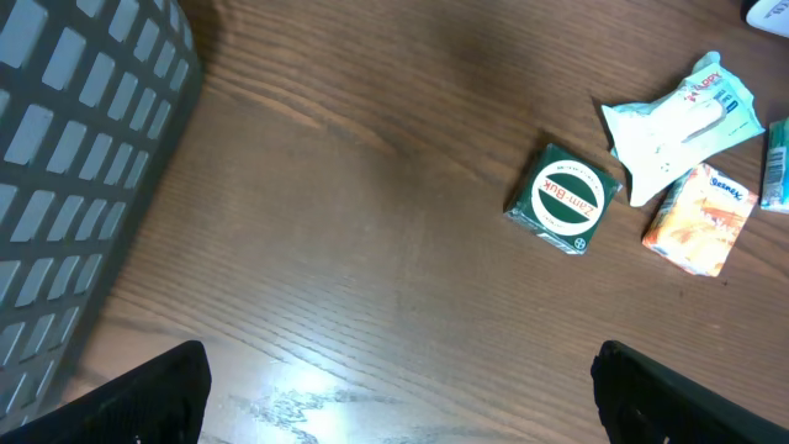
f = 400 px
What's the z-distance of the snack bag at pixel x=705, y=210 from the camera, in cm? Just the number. 29.8
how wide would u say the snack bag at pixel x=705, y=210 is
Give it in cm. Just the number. 5.6
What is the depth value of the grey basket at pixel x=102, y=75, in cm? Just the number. 19.6
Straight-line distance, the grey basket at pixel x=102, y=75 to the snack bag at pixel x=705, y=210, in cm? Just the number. 39.7
